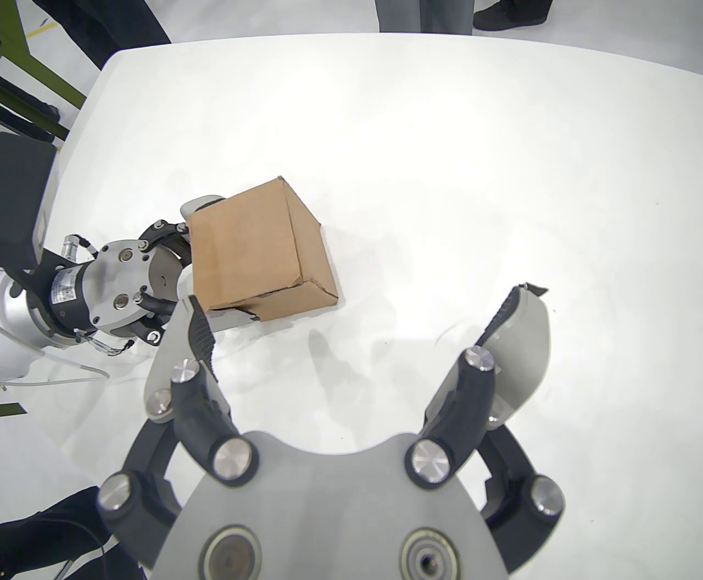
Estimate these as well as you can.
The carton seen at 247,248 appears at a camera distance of 18 cm.
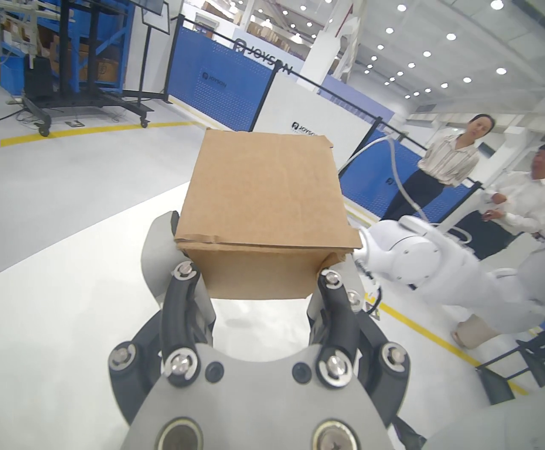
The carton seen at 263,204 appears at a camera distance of 10 cm.
